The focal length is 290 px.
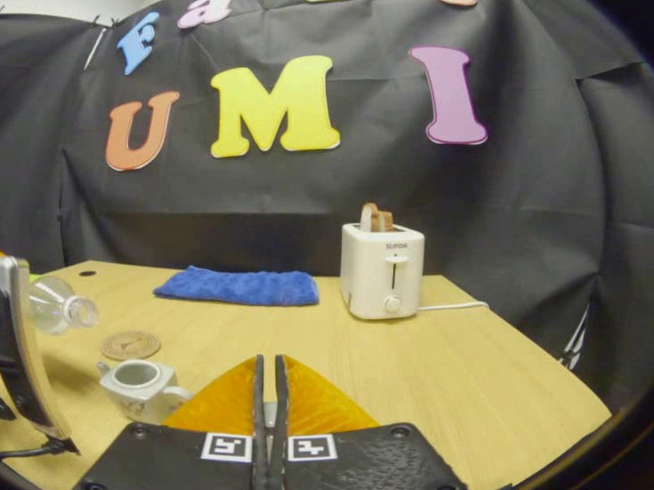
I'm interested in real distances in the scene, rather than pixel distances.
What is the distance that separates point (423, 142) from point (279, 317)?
1.715 ft

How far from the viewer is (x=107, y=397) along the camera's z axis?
0.197 metres

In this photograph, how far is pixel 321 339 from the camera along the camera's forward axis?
0.413 m

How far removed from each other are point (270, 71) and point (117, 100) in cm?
64.0

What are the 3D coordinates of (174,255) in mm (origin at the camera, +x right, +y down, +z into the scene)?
(-442, 39, 744)

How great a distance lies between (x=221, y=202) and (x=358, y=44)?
0.634 metres

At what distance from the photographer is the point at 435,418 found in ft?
0.719

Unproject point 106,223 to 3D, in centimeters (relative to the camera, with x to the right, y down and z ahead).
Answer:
(-75.5, -7.9, 76.0)

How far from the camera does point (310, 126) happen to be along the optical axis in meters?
0.646

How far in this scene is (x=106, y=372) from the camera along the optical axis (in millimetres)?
175

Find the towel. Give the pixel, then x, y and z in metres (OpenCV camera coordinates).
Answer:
[238,286], at (-0.191, 0.105, 0.589)

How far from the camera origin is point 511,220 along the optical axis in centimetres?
58.6

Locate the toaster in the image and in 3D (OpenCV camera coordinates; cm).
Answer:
[383, 271], at (9.2, 4.9, 45.2)

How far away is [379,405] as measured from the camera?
0.252 m

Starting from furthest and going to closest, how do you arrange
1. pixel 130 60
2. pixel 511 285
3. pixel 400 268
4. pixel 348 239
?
pixel 130 60 > pixel 511 285 > pixel 348 239 > pixel 400 268

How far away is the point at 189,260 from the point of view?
2.431ft

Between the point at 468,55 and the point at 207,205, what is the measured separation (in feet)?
2.806

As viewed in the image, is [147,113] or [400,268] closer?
[400,268]

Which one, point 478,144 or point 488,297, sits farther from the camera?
point 488,297
